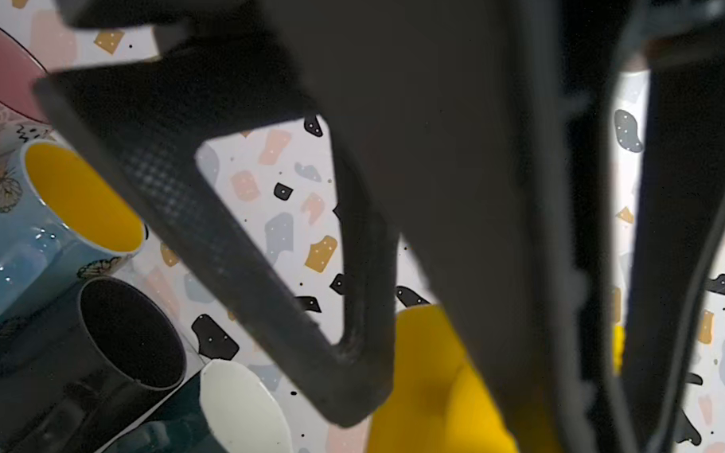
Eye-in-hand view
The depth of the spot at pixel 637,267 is 67mm.
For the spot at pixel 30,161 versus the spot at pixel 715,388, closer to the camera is the spot at pixel 30,161.
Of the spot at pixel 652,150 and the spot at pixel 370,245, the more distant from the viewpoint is the spot at pixel 370,245.
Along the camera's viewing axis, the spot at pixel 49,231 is 339mm out.
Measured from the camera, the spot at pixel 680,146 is 62mm away.
